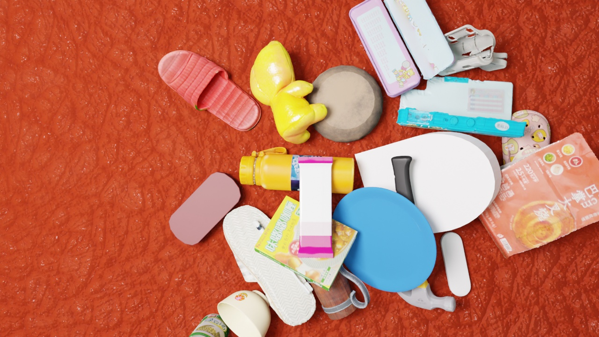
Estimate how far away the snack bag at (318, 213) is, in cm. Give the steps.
Edges: (316, 156), (315, 257)
Physical size across the view ≈ 19.7 cm
Size in the image = sqrt((316 - 315)^2 + (257 - 156)^2) = 101 px
Focal length ≈ 430 px
Depth = focal length * physical size / size in the image = 430 * 19.7 / 101 = 83.9 cm
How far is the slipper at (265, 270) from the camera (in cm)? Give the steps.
Edges: (234, 208), (303, 322)
Physical size across the view ≈ 27.8 cm
Size in the image = sqrt((303 - 234)^2 + (322 - 208)^2) = 133 px
Depth = focal length * physical size / size in the image = 430 * 27.8 / 133 = 89.9 cm
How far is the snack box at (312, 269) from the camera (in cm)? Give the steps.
Edges: (269, 223), (343, 261)
Physical size across the view ≈ 16.8 cm
Size in the image = sqrt((343 - 269)^2 + (261 - 223)^2) = 83 px
Depth = focal length * physical size / size in the image = 430 * 16.8 / 83 = 87.0 cm
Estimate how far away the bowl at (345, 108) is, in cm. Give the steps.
Edges: (344, 65), (344, 142)
Physical size across the view ≈ 15.8 cm
Size in the image = 142 - 65 = 77 px
Depth = focal length * physical size / size in the image = 430 * 15.8 / 77 = 88.2 cm
